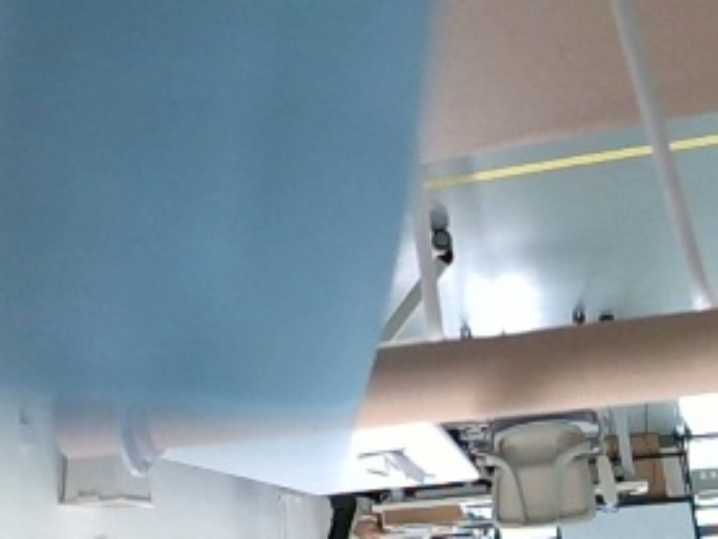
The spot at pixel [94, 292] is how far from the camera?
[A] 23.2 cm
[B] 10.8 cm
B
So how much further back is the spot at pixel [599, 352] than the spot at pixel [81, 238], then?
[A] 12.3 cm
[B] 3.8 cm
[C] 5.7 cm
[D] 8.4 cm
C
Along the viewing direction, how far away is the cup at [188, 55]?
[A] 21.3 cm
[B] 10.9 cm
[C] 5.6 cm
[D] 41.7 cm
B
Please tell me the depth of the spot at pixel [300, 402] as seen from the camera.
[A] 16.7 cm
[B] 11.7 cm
B
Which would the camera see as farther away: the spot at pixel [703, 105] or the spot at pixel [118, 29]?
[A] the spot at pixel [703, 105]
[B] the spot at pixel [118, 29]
A
